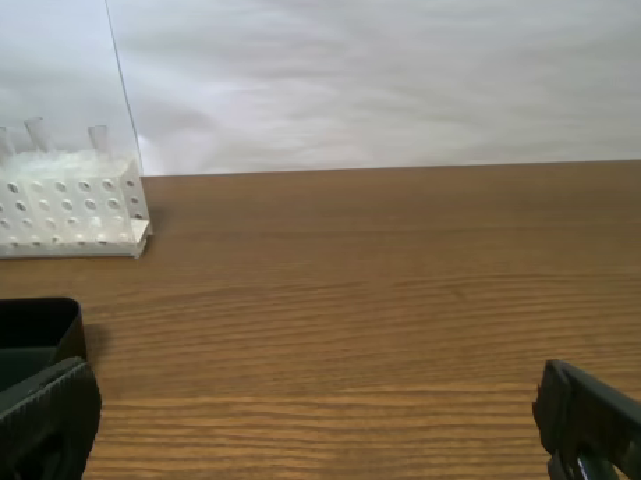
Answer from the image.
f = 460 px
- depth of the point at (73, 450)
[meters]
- 0.088 m
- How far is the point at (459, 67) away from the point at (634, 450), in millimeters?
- 575 mm
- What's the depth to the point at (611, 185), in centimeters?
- 58.0 cm
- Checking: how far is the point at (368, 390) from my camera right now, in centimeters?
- 30.8 cm
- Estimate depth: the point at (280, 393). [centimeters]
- 30.6 cm
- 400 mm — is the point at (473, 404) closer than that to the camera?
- yes
